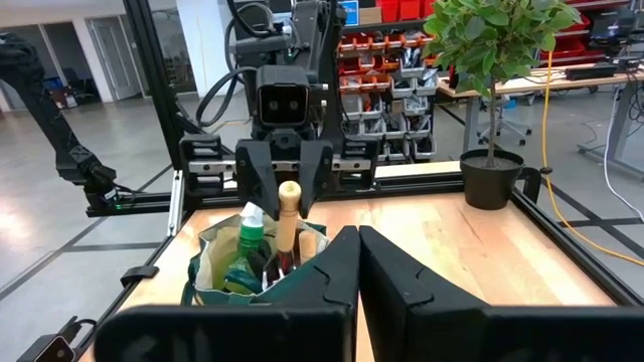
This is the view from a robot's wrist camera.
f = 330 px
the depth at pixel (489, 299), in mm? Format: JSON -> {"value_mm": 458}
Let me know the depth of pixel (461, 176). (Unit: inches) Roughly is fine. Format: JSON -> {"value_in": 31}
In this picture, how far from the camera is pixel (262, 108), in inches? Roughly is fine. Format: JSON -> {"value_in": 12}
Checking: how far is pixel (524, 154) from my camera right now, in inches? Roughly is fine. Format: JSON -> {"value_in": 119}
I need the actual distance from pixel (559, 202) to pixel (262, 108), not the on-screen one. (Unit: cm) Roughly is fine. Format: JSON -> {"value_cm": 262}
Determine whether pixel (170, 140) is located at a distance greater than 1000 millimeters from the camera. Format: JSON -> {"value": false}
